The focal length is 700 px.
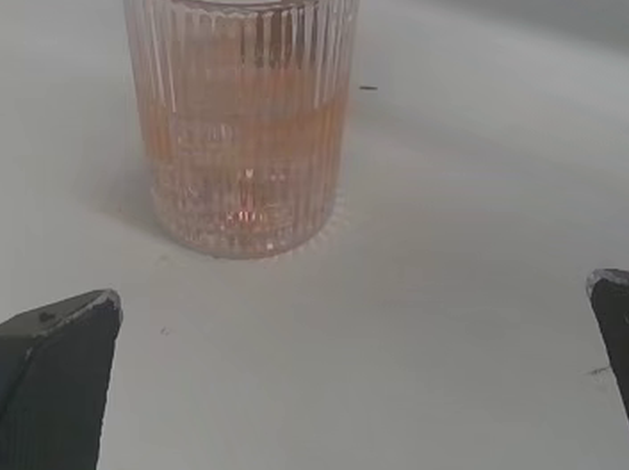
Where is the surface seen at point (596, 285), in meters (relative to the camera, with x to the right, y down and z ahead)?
(0.042, 0.008, 0.105)

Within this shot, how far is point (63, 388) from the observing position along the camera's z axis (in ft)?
0.260

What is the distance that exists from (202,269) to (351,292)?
0.050m

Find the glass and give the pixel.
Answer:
(241, 79)

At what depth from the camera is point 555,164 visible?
278mm

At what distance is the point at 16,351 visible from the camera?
0.238 feet

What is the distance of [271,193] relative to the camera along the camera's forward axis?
8.59 inches

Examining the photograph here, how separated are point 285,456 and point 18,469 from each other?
0.426ft

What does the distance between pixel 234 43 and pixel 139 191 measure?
96 mm

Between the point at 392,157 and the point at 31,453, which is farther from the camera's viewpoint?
the point at 392,157

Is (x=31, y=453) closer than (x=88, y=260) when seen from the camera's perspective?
Yes

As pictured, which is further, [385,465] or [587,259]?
[587,259]

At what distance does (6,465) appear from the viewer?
6.4 centimetres

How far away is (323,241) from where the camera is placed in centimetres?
24.5

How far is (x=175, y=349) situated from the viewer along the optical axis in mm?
212

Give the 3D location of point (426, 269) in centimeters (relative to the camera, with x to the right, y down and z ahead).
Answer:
(3.8, 1.2, 23.8)

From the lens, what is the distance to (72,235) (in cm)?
24.0

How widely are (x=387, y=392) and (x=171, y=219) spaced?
3.50 inches
